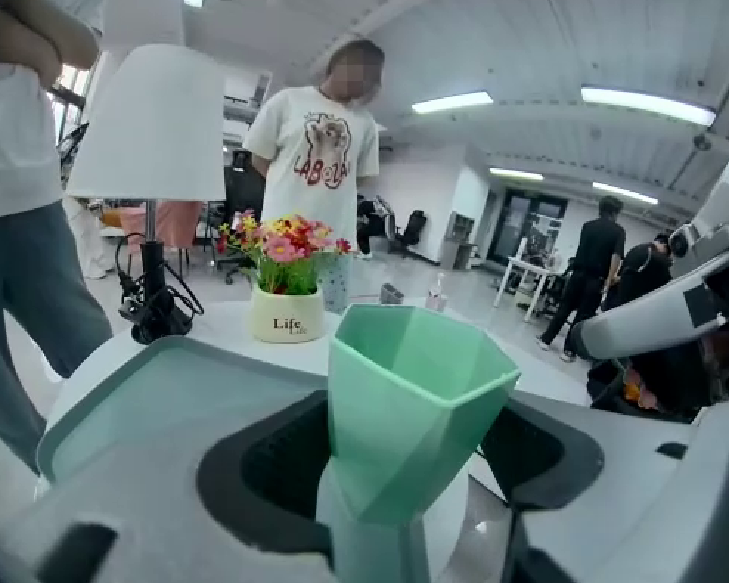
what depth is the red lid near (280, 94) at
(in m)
not visible

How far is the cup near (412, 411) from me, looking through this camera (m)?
0.05 metres

